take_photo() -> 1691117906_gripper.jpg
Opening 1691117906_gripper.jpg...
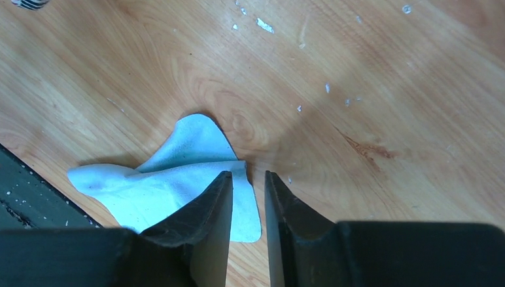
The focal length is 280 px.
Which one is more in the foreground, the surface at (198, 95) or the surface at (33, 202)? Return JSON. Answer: {"estimate": "surface at (198, 95)"}
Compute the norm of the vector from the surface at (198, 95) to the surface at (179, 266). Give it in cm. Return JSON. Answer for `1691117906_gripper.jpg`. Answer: {"estimate_cm": 10.8}
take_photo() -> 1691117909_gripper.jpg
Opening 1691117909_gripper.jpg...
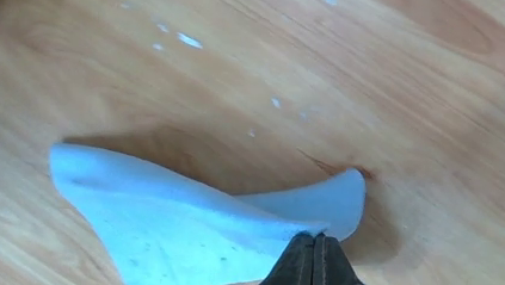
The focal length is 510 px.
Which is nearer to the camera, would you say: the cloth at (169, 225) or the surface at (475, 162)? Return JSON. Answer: {"estimate": "surface at (475, 162)"}
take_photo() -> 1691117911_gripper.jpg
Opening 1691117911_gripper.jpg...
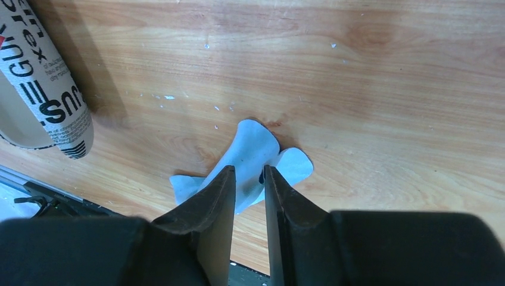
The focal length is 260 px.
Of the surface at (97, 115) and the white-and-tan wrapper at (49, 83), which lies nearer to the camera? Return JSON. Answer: {"estimate": "white-and-tan wrapper at (49, 83)"}
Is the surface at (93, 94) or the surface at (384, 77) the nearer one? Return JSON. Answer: {"estimate": "surface at (384, 77)"}
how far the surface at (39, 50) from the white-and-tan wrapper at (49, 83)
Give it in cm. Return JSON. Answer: {"estimate_cm": 2.2}
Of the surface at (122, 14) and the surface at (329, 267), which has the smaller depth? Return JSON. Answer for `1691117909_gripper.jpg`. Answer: {"estimate": "surface at (329, 267)"}
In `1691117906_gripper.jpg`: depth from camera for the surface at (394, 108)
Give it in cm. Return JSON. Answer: {"estimate_cm": 12.0}
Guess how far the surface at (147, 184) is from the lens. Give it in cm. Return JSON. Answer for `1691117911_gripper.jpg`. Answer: {"estimate_cm": 27.4}
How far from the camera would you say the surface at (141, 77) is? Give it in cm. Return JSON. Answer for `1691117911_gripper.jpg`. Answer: {"estimate_cm": 18.0}
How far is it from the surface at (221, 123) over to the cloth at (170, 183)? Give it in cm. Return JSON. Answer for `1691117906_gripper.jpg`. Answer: {"estimate_cm": 4.8}
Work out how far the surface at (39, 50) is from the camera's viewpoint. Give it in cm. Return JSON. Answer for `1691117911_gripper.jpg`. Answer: {"estimate_cm": 16.6}
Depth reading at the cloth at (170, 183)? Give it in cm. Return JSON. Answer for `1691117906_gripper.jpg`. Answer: {"estimate_cm": 16.4}
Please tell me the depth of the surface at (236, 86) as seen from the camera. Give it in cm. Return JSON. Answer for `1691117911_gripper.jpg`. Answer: {"estimate_cm": 15.2}
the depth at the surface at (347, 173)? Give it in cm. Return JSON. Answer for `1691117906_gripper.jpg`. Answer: {"estimate_cm": 14.1}
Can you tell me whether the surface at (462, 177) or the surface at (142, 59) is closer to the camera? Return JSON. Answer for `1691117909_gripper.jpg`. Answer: {"estimate": "surface at (462, 177)"}
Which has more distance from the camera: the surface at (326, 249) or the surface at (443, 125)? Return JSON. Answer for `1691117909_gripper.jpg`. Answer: {"estimate": "surface at (443, 125)"}
